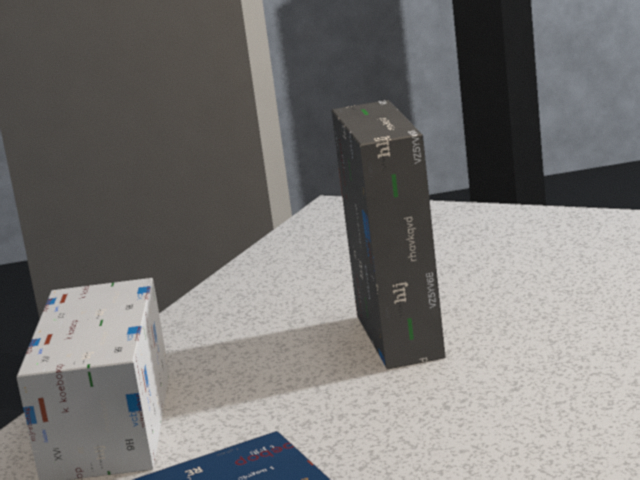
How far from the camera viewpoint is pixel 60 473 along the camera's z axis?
0.858 m

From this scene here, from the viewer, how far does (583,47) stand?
3.477m

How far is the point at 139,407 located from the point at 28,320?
2.300 meters

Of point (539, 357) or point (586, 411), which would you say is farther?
point (539, 357)

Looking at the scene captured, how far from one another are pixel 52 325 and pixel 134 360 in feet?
0.293

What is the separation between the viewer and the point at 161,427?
35.86 inches

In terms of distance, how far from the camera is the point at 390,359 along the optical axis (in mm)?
947

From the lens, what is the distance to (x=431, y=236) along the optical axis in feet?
3.032

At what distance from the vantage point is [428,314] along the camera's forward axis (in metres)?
0.941

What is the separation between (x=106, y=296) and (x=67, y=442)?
0.121 m

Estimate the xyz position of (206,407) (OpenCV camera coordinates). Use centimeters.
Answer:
(-7.4, 10.9, 93.0)

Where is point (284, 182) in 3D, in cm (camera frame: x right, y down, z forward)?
(-5.1, -8.3, 204.6)

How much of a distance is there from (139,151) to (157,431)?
4.030 feet

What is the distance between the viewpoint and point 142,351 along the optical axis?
874mm

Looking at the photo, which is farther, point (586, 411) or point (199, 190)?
point (199, 190)

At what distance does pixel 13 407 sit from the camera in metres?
2.678

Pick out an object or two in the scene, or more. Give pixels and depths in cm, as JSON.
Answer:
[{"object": "box", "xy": [95, 381], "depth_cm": 83.8}]

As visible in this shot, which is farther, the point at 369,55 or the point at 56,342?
the point at 369,55
